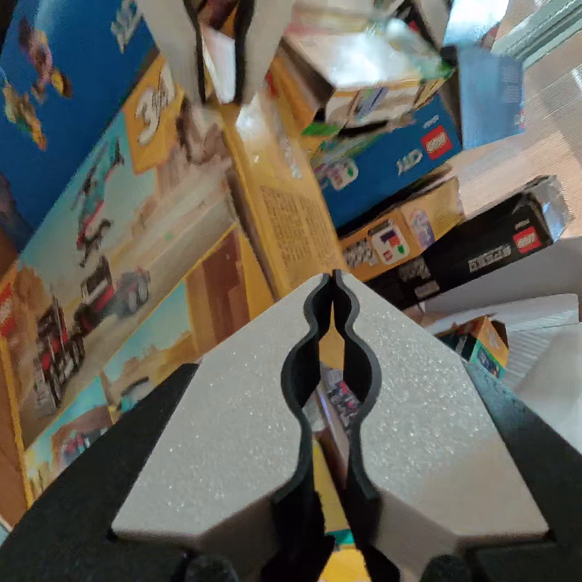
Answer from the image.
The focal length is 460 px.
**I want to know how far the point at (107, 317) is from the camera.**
Roughly 221 mm from the viewpoint.

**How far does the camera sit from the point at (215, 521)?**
I'd estimate 64 mm.

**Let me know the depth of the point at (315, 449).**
Estimated at 136 mm.

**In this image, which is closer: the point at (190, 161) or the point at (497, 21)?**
Pretty sure it's the point at (190, 161).

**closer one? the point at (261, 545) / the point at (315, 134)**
Looks like the point at (261, 545).

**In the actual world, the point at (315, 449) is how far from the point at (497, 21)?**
507 mm

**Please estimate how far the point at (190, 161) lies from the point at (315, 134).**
About 78 mm, straight-line.

